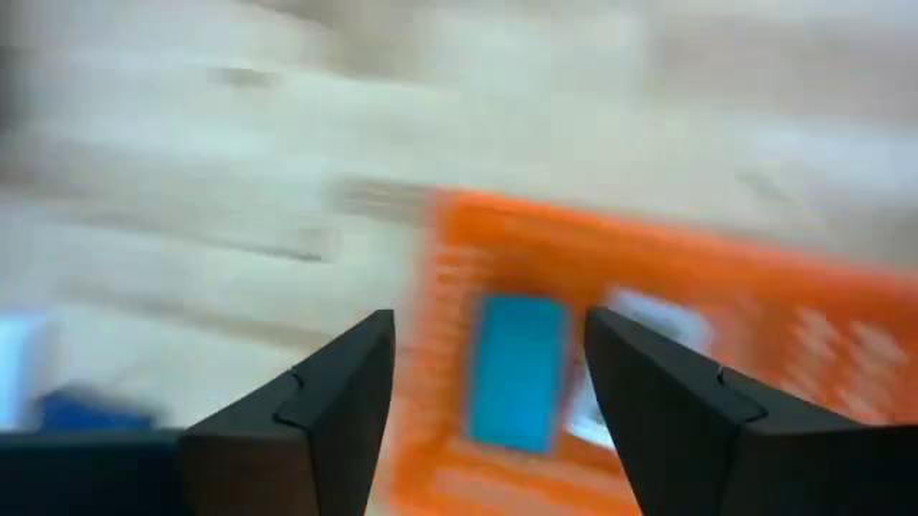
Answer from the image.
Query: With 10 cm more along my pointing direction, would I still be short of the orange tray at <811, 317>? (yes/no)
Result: no
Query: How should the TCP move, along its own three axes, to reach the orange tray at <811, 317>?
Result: Move the gripper 0.128 m to the right, 0.030 m down and 0.066 m forward.
